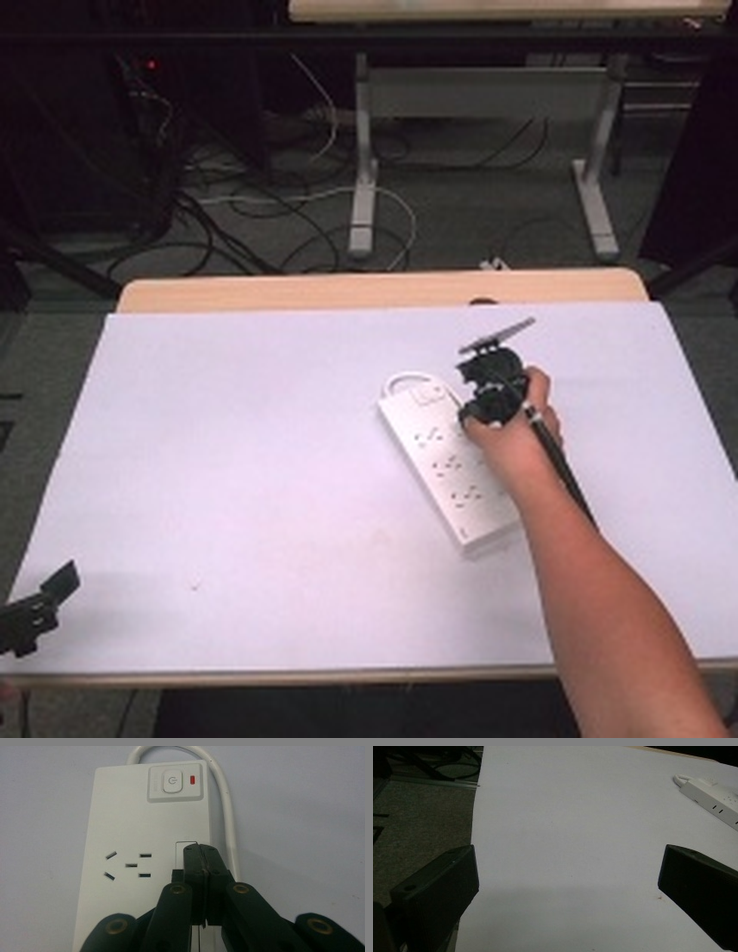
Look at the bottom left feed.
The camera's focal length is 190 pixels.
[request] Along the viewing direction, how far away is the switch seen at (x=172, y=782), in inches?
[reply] 5.0 in
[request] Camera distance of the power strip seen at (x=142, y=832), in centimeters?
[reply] 12.4 cm
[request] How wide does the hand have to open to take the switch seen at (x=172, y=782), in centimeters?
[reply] 1.3 cm
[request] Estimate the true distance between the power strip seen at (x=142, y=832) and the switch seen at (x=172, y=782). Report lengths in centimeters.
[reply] 4.0 cm
